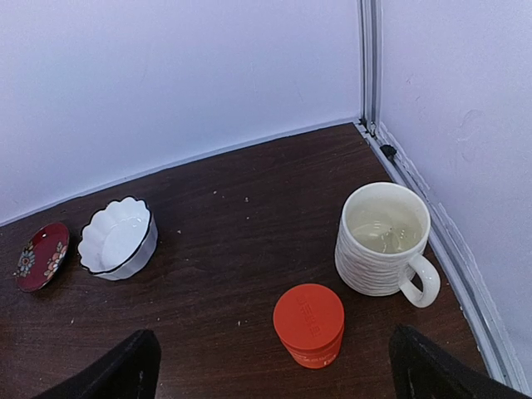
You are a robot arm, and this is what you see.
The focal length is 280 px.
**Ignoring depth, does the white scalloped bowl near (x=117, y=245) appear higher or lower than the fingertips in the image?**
Higher.

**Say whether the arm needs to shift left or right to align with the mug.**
right

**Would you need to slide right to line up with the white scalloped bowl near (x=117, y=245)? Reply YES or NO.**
NO.

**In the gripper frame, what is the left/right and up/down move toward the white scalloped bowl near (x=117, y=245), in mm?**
left by 243, down by 141

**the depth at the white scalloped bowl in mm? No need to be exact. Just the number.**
396

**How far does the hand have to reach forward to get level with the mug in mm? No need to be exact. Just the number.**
222

